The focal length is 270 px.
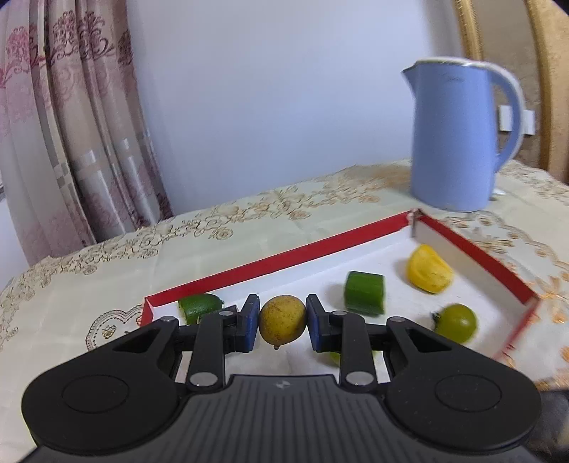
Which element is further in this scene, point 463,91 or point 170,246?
point 170,246

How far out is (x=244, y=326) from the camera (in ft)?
0.35

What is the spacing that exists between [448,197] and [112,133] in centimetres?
99.6

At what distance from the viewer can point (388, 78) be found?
774 mm

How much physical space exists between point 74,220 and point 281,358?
740 millimetres

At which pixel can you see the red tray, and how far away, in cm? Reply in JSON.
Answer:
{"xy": [277, 261], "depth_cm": 26.3}

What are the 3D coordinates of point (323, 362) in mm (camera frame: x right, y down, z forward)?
(31, 95, 184)

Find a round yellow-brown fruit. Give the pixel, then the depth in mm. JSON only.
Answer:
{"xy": [282, 323], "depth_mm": 126}

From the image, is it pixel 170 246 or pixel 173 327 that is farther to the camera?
pixel 170 246

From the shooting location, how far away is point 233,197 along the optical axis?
113.5 cm

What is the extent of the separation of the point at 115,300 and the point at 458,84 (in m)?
0.54

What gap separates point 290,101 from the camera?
0.90m

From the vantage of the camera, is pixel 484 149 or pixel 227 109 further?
pixel 227 109

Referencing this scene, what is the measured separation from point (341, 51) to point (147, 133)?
0.87m

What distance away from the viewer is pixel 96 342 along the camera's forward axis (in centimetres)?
22.7

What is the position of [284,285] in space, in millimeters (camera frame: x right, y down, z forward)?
(2, 49, 267)

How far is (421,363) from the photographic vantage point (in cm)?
6.0

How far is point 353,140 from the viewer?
3.093 ft

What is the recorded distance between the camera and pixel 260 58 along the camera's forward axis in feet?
2.68
